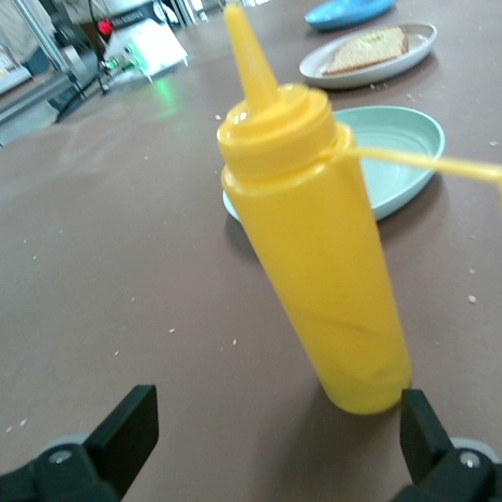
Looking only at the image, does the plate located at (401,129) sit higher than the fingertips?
Yes.

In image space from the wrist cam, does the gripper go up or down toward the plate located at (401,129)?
Should be up.

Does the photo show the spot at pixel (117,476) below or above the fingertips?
In the photo, the spot at pixel (117,476) is below the fingertips.

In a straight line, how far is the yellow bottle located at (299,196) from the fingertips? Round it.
I estimate 3 inches.

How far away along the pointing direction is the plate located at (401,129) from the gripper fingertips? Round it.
About 10 inches, forward only.

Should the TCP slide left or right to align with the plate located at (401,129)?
Looks like right.

